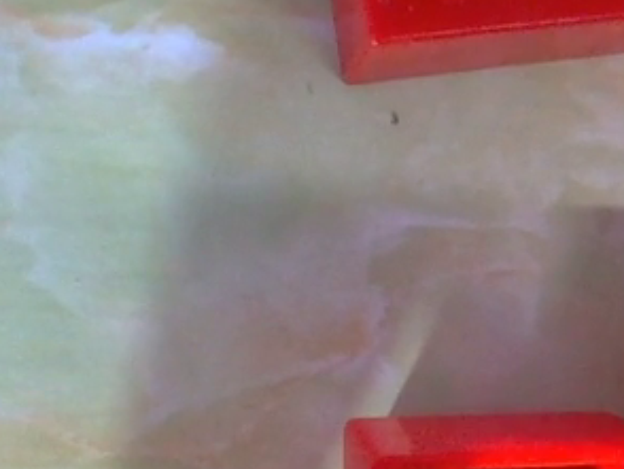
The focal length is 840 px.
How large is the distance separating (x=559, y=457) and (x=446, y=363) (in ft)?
0.073

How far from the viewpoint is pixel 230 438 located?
0.308 ft

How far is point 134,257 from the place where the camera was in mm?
94

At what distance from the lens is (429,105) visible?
97mm

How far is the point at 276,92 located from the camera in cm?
9.6

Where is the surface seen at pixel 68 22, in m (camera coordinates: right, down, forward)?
(-0.025, -0.022, 0.094)

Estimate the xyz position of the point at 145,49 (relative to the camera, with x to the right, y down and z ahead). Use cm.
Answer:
(-1.7, -1.9, 9.4)

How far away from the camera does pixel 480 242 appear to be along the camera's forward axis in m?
0.097

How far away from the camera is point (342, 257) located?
0.314 feet

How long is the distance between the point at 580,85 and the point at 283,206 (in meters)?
0.038

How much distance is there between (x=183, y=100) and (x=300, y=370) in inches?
1.27

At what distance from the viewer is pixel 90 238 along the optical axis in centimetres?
9.3

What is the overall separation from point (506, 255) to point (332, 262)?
0.021m

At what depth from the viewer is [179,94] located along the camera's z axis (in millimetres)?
95

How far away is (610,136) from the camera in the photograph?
3.89 inches

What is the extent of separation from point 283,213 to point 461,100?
0.96 inches

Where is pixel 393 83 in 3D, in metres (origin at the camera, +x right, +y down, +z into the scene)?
(0.009, -0.017, 0.097)

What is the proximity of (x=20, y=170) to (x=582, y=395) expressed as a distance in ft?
0.225
